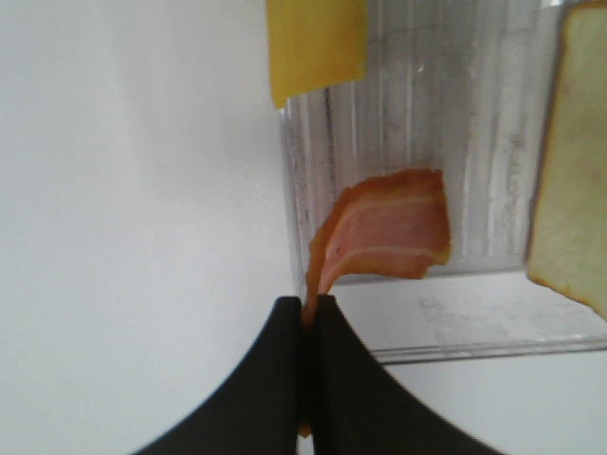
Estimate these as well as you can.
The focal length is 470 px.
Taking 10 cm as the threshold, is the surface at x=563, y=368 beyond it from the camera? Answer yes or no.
yes
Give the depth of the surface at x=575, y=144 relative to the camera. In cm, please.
17.1
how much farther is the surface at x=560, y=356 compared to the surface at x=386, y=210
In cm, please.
3.6
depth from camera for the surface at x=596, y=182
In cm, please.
16.3
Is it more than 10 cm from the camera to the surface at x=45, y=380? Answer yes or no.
yes
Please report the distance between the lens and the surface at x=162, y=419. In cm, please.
24.6
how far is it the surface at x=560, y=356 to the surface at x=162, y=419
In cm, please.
20.3
